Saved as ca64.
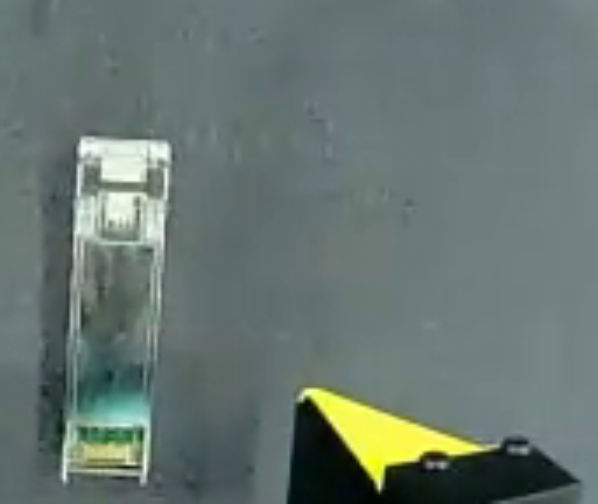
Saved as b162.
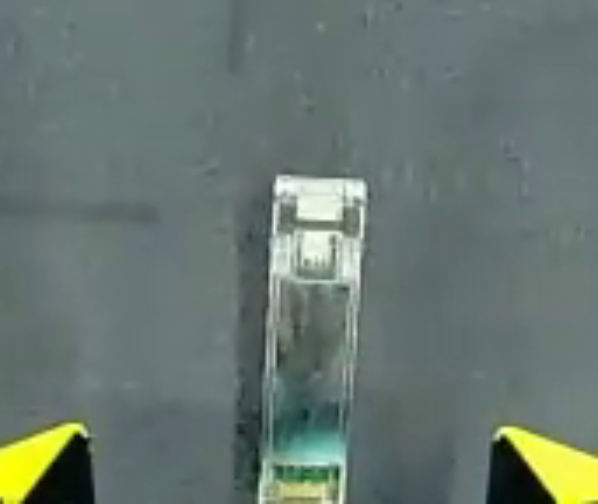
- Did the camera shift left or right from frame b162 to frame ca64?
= right
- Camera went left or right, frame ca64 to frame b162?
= left
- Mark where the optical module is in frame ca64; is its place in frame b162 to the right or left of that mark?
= right
